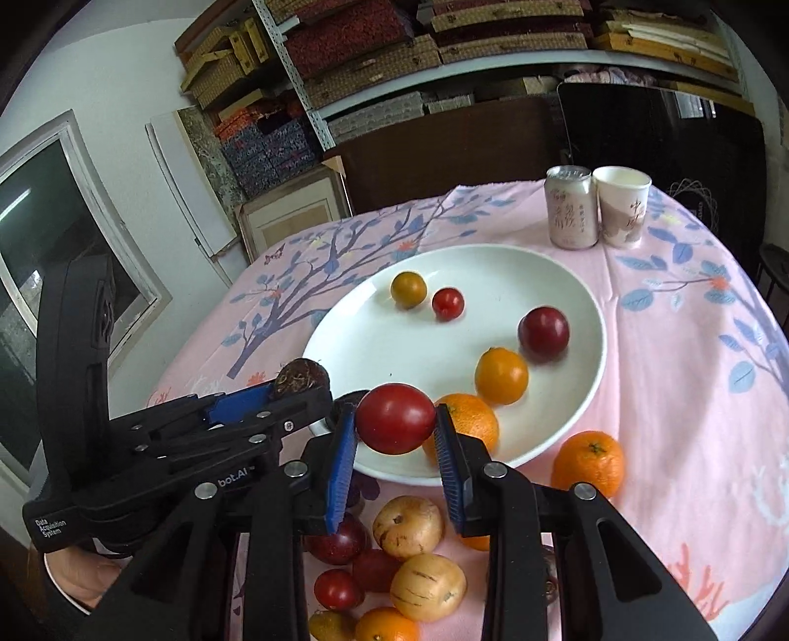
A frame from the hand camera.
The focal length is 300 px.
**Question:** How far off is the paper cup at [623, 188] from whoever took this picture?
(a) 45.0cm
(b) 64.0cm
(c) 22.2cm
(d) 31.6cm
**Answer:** c

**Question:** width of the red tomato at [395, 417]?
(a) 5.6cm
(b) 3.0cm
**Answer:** b

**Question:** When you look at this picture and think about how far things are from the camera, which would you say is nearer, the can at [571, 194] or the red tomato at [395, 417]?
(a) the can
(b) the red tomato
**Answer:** b

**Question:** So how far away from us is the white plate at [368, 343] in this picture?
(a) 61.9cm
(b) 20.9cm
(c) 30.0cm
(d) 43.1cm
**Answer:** c

